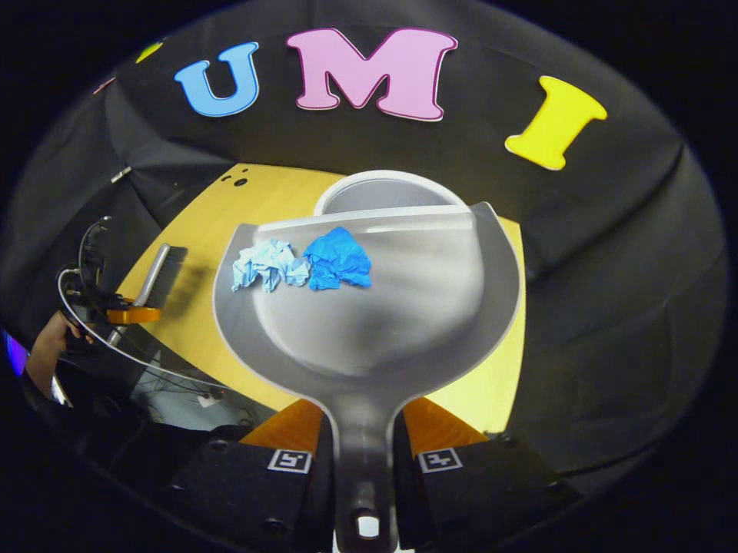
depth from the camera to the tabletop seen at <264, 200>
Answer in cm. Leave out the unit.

70.1

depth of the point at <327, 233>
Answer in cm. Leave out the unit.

17.9

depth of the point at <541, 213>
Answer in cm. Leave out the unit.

52.4

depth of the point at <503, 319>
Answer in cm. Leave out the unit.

12.4

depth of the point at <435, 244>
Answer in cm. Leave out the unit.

17.0

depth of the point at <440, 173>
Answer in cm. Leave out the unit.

55.6

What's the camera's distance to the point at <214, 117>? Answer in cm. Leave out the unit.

47.8

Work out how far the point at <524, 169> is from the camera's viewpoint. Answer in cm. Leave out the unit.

43.2

